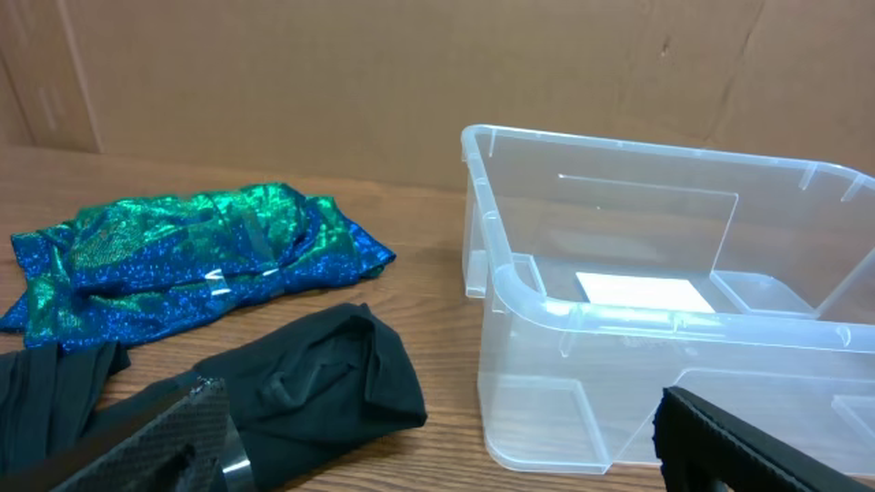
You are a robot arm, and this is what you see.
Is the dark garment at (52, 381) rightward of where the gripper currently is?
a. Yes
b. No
b
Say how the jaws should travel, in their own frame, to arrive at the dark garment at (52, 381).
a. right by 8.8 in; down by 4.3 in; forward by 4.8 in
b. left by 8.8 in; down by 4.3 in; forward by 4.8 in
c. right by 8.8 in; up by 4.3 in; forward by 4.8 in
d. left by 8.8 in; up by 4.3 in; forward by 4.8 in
b
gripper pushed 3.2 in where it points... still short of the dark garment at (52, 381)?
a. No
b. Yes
b
